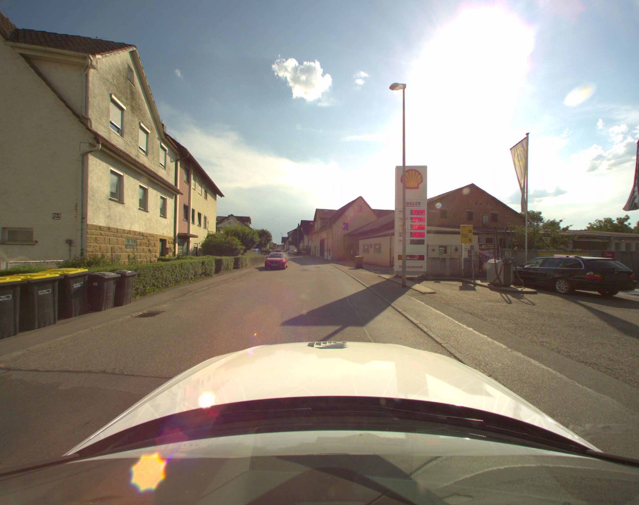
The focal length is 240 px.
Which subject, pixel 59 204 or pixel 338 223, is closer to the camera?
pixel 59 204

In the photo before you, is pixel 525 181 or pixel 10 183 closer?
pixel 10 183

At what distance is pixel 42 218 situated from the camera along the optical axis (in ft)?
25.2

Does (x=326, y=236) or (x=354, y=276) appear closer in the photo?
(x=354, y=276)

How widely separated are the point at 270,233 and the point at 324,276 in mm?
41269

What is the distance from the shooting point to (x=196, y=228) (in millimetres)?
19757

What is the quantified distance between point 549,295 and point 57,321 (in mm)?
13687

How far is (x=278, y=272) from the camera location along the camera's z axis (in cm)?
1745

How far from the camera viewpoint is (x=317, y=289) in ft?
30.8

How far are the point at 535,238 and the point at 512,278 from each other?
14637mm

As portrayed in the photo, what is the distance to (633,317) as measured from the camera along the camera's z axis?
5.40 metres

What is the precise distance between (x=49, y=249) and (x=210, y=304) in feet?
19.0

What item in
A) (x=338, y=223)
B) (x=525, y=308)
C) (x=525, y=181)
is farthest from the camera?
(x=338, y=223)

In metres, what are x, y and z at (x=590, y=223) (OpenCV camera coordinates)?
(68.84, -7.09, 61.72)

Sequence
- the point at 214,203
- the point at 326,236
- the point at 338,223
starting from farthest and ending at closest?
the point at 326,236 → the point at 338,223 → the point at 214,203

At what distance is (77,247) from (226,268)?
827 cm

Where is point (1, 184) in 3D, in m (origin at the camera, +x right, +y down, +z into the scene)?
(-10.09, -2.05, 7.48)

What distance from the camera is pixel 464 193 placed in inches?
1216

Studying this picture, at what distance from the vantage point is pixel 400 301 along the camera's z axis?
687cm

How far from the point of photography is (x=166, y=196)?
45.8 ft

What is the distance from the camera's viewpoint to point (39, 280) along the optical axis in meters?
4.74

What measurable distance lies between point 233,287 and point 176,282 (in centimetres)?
219

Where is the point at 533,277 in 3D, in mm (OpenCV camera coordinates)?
(8835, 1107, 10094)
